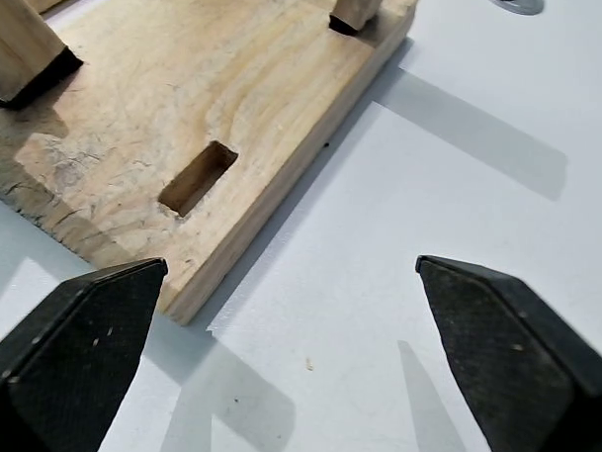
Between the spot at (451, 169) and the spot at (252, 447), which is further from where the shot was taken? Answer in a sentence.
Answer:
Comparing how far the spot at (252, 447) and the spot at (451, 169) are from the camera, the farther is the spot at (451, 169).
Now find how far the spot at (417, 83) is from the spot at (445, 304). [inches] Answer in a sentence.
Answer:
The straight-line distance between the spot at (445, 304) and the spot at (417, 83) is 6.4 inches.
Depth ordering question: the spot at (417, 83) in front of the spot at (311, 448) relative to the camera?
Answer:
No.
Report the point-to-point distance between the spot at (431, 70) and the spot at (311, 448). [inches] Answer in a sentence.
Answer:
The Euclidean distance from the spot at (431, 70) to the spot at (311, 448) measures 8.7 inches.
